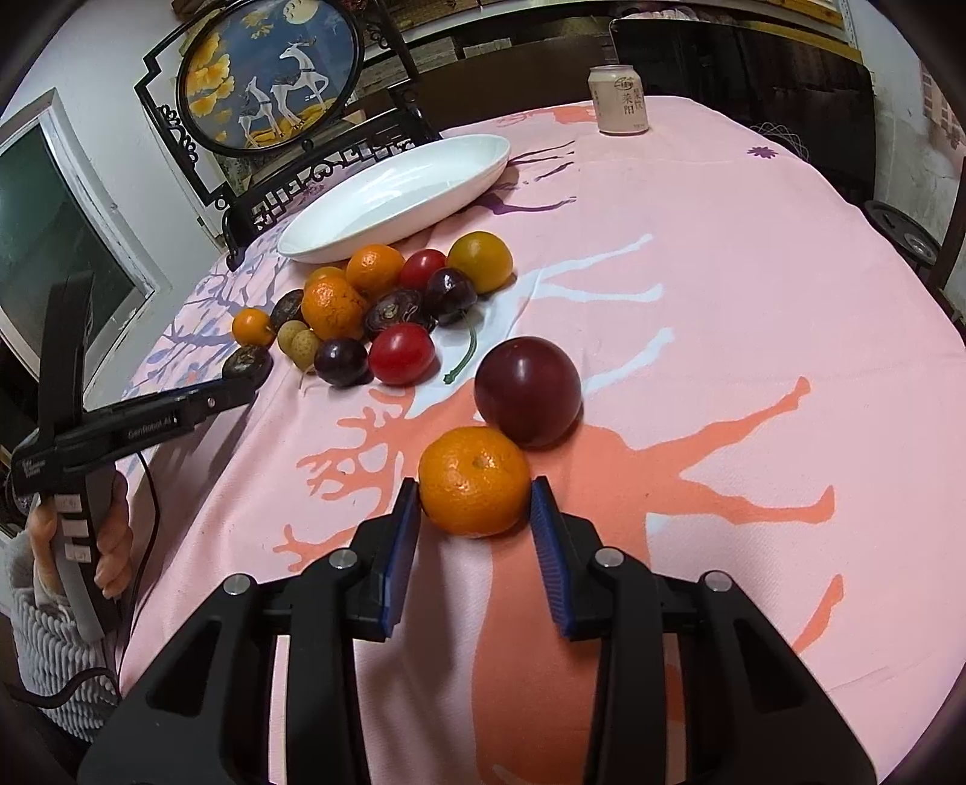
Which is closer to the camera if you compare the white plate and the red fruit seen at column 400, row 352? The red fruit
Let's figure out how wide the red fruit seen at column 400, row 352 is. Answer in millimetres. Roughly 33 millimeters
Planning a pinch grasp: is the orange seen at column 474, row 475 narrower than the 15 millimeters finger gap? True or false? False
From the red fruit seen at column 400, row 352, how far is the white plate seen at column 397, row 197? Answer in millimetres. Roughly 288 millimeters
